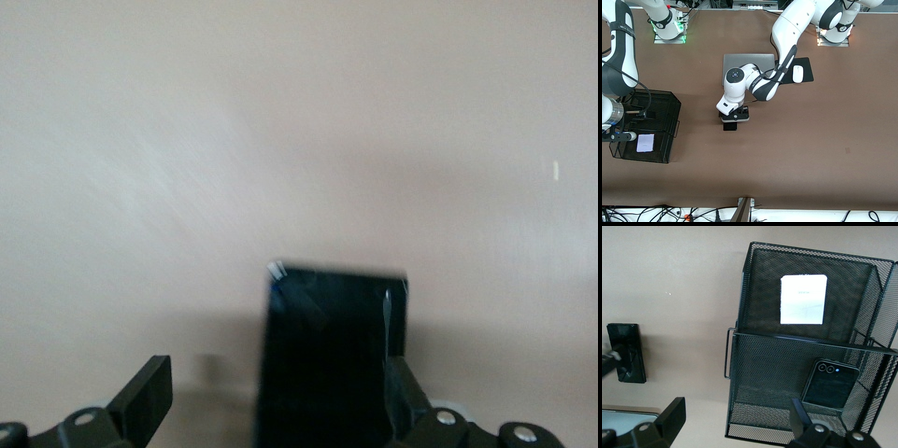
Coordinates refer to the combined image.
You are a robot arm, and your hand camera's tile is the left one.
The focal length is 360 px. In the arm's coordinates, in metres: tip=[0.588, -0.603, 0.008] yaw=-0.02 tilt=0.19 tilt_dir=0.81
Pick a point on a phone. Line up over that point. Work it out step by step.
Phone: pixel (332, 364)
Spot straight below the gripper: (279, 365)
Offset right in the image ≈ 0.022 m
Offset up in the image ≈ 0.002 m
Image right, in the arm's axes = (cos(yaw), sin(yaw)) = (cos(-0.02), sin(-0.02)) = (1.000, -0.020)
Image up, in the arm's axes = (-sin(yaw), cos(yaw)) = (0.020, 1.000)
Move = offset right × image right + offset up × image up = 0.022 × (1.000, -0.020) + 0.002 × (0.020, 1.000) = (0.022, 0.002) m
Target = tip + move = (0.588, -0.603) + (0.022, 0.002) = (0.610, -0.601) m
Length of the move = √(0.022² + 0.002²) = 0.022 m
Lined up before moving (within 0.02 m)? 0.022 ≥ 0.02, so no
